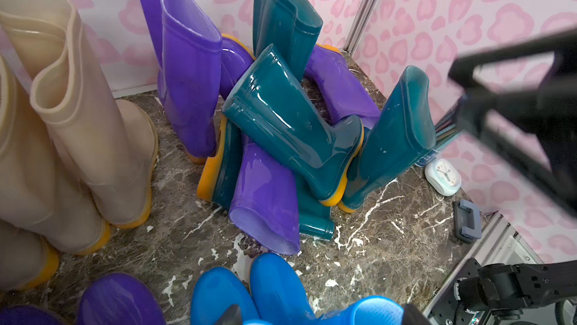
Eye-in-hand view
width across the small white clock (centimetres): 11
the small white clock distance from lens (centimetres): 67
nearest to cam (the purple rain boot near (345, 95)|the beige rain boot near (55, 193)): beige rain boot
range the beige rain boot near (55, 193) to the small white clock near (443, 176) (centimetres): 76
